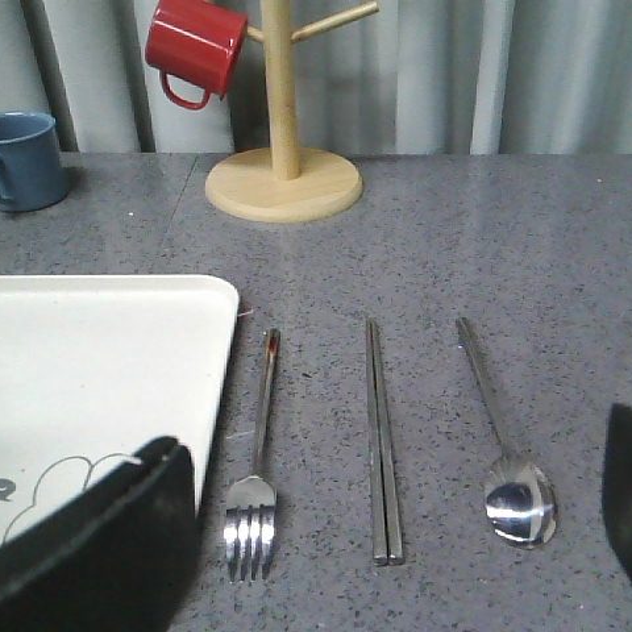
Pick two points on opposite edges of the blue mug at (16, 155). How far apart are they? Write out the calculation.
Real span ≈ 9.1 cm
Edge pixels: (6, 112), (29, 211)
Span in the image = √((29 - 6)² + (211 - 112)²) = 102 px
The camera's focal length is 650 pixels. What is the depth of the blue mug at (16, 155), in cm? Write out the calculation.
Depth = focal length × real span / span in the image = 650 × 9.1 / 102 = 58.0 cm
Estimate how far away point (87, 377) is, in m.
0.404
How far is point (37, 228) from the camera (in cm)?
55.1
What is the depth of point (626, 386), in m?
0.419
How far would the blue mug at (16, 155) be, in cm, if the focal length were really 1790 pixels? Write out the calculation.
Depth = focal length × real span / span in the image = 1790 × 9.1 / 102 = 159.7 cm
